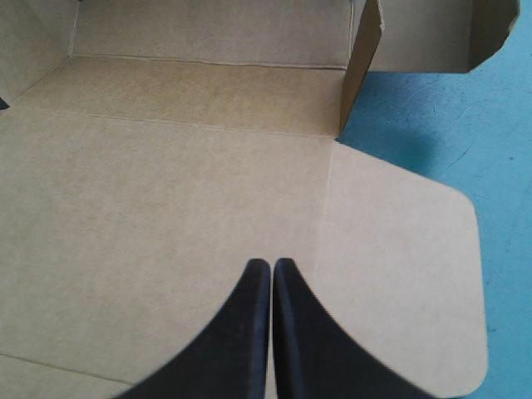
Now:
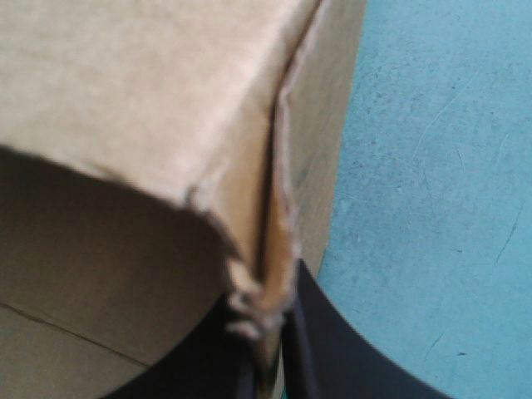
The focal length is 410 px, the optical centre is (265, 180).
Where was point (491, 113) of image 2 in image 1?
[461, 92]
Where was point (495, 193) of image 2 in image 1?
[454, 133]
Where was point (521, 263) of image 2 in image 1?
[465, 172]
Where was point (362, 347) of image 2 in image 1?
on the gripper
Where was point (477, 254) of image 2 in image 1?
[435, 163]
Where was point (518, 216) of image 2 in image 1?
[468, 148]
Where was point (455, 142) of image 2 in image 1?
[432, 103]
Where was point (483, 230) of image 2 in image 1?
[442, 151]
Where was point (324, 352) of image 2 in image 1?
on the gripper
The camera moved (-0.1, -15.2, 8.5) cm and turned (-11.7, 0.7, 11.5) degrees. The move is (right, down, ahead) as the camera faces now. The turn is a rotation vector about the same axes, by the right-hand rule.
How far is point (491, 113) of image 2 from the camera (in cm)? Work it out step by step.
Match in image 1: (461, 92)
Lens distortion: small
Without the rotation = (461, 92) rotated by (11.7, -0.7, -11.5) degrees = (438, -41)
Shift in y = -41 - 113 = -154 px
Pixels from centre = -41 - 180 = -221 px
Depth = (focal length · move down - pixels from centre · move ahead) / shift = (410 · (-15.2) - (-221) · 8.5) / (-154) = (-6232 - (-1878.5)) / (-154) = -4353.5 / (-154) = 28.3 cm
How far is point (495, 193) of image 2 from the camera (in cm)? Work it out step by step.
Match in image 1: (454, 133)
Lens distortion: small
Without the rotation = (454, 133) rotated by (11.7, -0.7, -11.5) degrees = (436, 7)
Shift in y = 7 - 193 = -186 px
Pixels from centre = 7 - 180 = -173 px
Depth = (focal length · move down - pixels from centre · move ahead) / shift = (410 · (-15.2) - (-173) · 8.5) / (-186) = (-6232 - (-1470.5)) / (-186) = -4761.5 / (-186) = 25.6 cm
